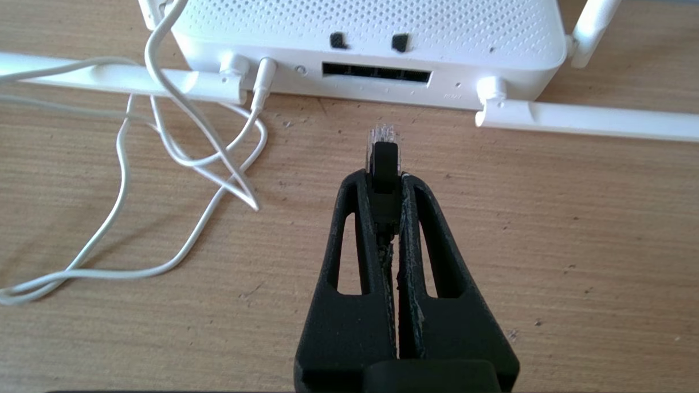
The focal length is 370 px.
Relative to the camera, the white router @ <374, 23> sits at a depth of 18.4 centimeters.
The spot at <542, 184> has a depth from the camera of 18.7 centimeters.
The distance separating the spot at <328, 104> and the white router @ <374, 23> is roughly 4.8 centimeters.
